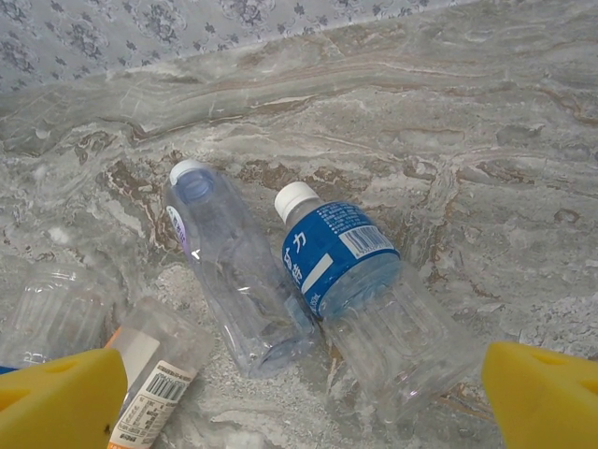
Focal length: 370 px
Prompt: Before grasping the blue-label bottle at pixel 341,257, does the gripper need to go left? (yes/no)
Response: No.

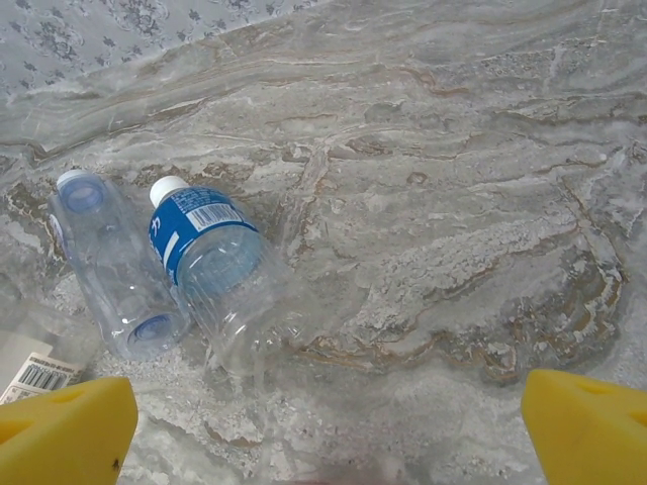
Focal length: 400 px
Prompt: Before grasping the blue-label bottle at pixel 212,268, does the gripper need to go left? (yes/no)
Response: Yes.

